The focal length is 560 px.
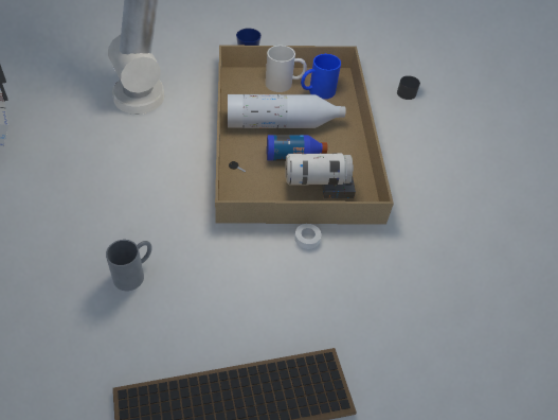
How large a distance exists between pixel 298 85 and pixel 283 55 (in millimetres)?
95

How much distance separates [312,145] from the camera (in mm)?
1411

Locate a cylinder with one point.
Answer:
(408,87)

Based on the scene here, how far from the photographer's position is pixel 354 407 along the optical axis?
3.415 ft

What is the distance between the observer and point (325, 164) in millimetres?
1315

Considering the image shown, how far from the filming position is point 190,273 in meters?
1.213

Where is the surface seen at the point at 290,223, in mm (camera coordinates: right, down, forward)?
(27, 31, 1320)

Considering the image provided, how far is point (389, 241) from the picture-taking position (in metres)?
1.310

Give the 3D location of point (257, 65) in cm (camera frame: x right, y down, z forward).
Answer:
(-6.4, -43.3, 168.5)

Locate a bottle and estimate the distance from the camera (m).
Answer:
(292, 145), 1.401 m

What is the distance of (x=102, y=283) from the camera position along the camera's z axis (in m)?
1.178

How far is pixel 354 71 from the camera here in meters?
1.665

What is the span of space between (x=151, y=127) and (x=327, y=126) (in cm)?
47.7

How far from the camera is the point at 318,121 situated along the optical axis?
1.481 metres

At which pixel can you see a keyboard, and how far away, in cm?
(229, 403), 102.1 cm

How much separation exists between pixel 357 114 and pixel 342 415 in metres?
0.849

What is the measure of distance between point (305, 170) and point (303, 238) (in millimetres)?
160
